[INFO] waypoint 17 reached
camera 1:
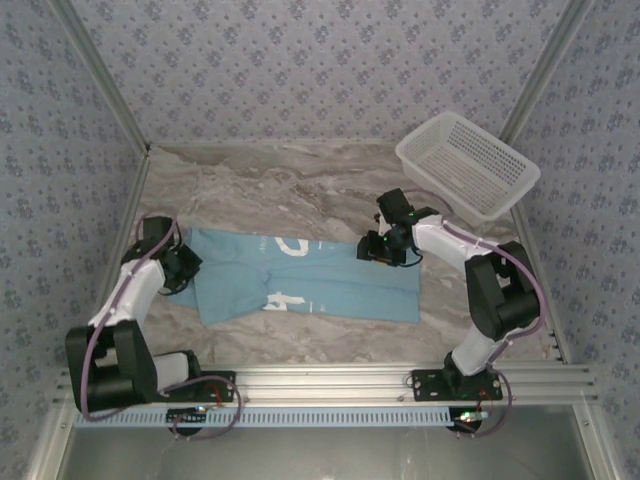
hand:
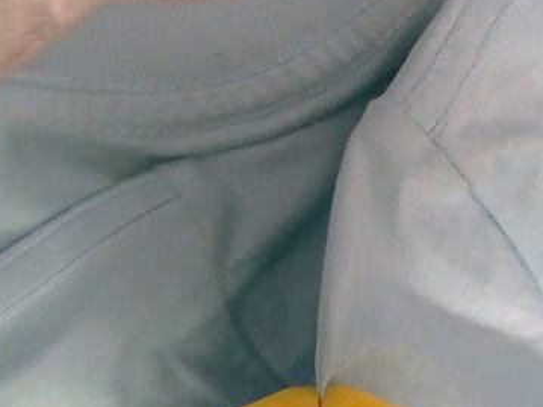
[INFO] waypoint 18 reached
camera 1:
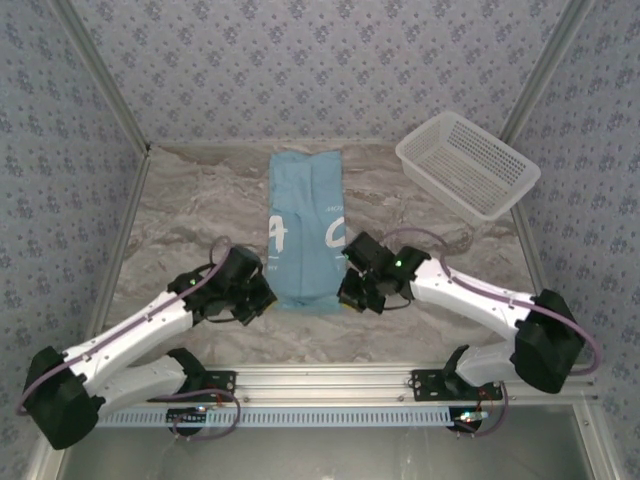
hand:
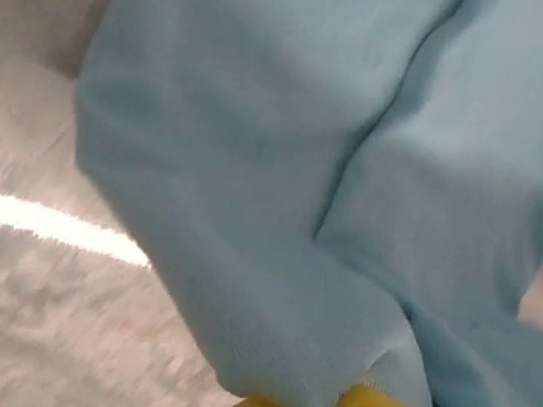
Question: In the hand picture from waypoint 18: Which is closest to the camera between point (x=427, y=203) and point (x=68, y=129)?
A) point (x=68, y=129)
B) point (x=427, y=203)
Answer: A)

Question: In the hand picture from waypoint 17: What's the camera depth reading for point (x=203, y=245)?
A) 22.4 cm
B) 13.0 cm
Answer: B)

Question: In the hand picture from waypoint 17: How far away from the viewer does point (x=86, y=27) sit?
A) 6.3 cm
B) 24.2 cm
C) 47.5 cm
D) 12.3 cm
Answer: D)

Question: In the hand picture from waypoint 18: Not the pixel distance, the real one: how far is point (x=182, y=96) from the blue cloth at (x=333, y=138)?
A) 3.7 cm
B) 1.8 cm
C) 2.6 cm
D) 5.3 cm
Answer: D)

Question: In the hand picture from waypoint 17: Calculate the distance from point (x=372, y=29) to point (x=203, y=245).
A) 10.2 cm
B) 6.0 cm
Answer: B)

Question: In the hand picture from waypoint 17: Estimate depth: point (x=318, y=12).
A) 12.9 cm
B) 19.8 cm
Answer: A)

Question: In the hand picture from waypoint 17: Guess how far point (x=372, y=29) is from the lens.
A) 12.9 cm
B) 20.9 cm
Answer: A)

